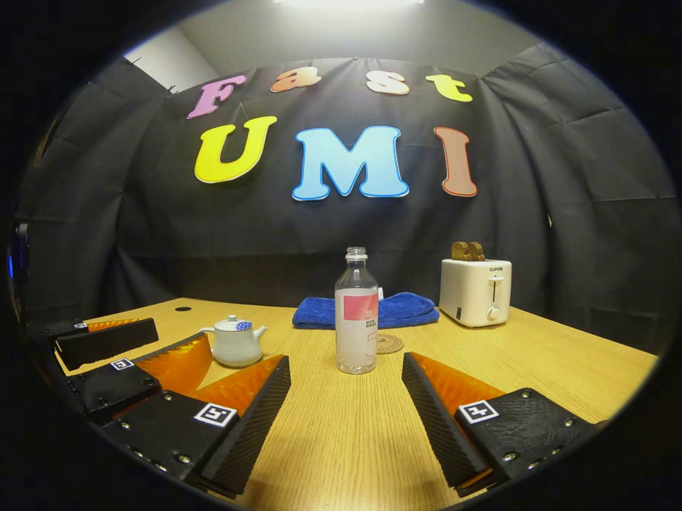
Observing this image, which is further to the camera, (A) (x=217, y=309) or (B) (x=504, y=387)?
(A) (x=217, y=309)

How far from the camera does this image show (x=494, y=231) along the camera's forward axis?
0.645 metres

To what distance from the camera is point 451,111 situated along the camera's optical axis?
2.111 feet

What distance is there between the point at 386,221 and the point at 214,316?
572 millimetres

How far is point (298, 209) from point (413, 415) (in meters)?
0.623

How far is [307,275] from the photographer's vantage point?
0.650m

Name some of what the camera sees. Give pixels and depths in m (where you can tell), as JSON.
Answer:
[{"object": "folded blue towel", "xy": [385, 309], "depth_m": 0.524}, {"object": "toaster", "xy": [474, 292], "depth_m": 0.401}, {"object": "coaster", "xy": [388, 343], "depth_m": 0.371}, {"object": "water bottle", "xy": [356, 316]}]

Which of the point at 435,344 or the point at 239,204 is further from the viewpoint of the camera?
the point at 239,204

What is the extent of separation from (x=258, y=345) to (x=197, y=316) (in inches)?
12.71

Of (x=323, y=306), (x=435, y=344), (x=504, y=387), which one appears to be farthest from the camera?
(x=323, y=306)

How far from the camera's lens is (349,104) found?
0.650 metres

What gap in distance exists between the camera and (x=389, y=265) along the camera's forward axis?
25.44 inches

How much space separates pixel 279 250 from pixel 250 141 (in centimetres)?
45.3

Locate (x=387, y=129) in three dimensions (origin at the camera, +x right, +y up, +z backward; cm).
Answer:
(15.7, 49.2, -64.7)

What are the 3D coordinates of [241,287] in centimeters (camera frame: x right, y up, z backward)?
(-31.8, -11.5, -65.8)

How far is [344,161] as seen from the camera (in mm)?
647

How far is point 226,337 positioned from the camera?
0.878ft

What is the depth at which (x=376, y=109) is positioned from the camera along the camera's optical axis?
2.129 feet
